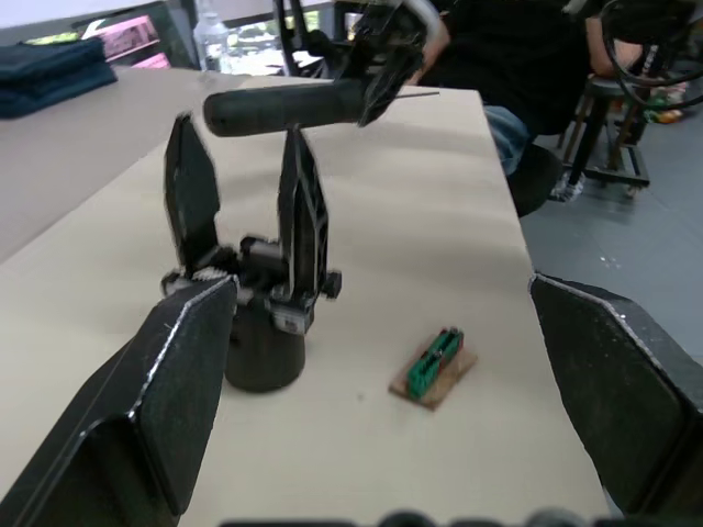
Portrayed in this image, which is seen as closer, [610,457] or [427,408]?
[610,457]

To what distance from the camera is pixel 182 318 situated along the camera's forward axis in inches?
2.91

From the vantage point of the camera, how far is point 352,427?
0.21 m

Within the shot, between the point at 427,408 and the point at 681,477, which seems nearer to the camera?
the point at 681,477

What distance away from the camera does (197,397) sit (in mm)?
76

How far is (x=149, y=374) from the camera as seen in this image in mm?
62

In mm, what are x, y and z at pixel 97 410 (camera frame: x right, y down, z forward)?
(-34, 21, 58)

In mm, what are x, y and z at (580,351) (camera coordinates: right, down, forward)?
(43, 18, 81)

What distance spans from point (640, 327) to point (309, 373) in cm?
19.0

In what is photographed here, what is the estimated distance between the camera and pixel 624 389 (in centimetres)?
6.8

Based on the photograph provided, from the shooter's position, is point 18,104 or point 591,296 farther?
point 18,104

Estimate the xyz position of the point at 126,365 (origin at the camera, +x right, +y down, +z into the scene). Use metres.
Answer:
(-0.033, 0.016, 0.064)

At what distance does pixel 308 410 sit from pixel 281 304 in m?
0.06

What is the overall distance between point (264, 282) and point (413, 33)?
182 millimetres

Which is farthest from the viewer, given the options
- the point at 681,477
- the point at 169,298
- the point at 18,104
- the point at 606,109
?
the point at 606,109

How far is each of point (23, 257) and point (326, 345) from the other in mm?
234

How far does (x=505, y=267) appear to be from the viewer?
0.32m

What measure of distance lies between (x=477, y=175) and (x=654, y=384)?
1.342 feet

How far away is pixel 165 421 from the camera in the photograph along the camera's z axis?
0.211 feet

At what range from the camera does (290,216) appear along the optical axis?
173 mm

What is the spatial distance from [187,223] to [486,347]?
0.18 meters

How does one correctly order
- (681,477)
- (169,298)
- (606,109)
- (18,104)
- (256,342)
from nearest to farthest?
(681,477) < (169,298) < (256,342) < (18,104) < (606,109)

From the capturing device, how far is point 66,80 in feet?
1.93
